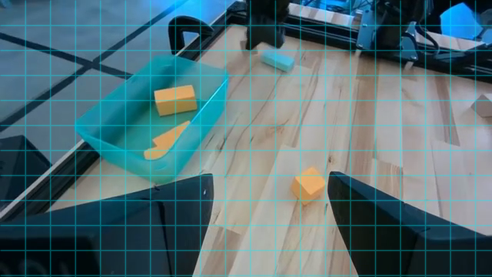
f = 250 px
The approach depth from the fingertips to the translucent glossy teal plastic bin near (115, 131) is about 0.236m.
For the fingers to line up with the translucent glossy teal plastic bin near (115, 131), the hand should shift 0.199m left.
